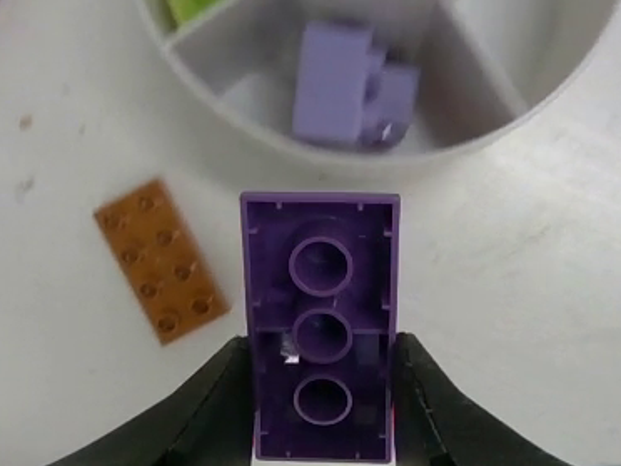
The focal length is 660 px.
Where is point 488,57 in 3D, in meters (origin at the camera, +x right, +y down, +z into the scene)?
(0.050, -0.049, 0.185)

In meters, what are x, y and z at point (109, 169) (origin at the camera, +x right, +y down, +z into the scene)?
(-0.086, -0.027, 0.289)

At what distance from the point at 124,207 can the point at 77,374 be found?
0.252 feet

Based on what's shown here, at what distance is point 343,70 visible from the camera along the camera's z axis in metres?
0.192

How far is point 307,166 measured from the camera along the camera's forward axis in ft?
0.932

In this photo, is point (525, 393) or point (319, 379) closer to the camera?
point (319, 379)

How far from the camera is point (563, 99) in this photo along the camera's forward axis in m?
0.277

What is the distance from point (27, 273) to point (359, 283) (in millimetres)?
204

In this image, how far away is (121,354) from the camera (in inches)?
11.40

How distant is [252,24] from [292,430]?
12.9 centimetres

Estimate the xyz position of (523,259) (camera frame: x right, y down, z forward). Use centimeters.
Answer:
(9.2, 1.1, 27.9)

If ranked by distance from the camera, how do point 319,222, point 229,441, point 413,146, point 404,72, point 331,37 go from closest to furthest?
1. point 229,441
2. point 319,222
3. point 331,37
4. point 404,72
5. point 413,146

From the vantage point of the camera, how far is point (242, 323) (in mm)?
286

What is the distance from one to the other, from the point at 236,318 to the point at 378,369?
0.152 meters

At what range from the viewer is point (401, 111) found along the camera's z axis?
218 mm

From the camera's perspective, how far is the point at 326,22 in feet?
0.678

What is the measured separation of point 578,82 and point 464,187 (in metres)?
0.066

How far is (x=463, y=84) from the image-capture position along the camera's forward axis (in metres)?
0.207

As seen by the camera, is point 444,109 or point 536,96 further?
point 444,109

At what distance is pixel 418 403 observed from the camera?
3.92 inches

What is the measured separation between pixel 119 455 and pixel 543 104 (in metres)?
0.150

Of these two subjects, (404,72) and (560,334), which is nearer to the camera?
(404,72)

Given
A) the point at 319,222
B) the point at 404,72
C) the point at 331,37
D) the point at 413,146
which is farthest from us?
the point at 413,146
